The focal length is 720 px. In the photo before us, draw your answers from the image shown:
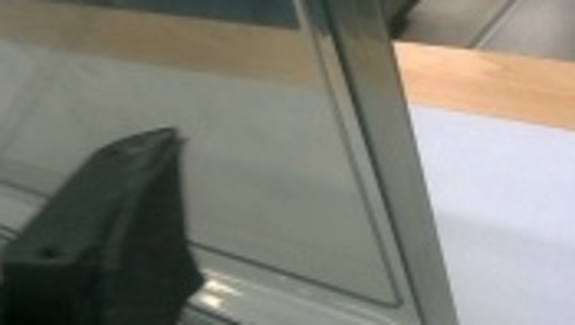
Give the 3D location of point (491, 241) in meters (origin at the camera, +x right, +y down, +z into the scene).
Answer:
(0.075, 0.029, 0.256)

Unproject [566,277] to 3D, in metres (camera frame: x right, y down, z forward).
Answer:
(0.095, 0.039, 0.235)

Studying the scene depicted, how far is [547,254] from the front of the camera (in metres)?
0.24

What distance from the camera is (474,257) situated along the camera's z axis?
0.25 m

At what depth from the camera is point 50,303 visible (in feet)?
0.24

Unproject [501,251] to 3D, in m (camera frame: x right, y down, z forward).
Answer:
(0.077, 0.032, 0.250)

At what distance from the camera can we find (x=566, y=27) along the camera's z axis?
1.89 m

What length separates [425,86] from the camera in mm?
400

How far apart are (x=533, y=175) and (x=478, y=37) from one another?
1741 millimetres

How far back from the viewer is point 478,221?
10.47 inches

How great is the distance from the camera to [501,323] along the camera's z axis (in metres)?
0.22

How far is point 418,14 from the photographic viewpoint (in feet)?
6.95

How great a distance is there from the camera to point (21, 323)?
74 millimetres
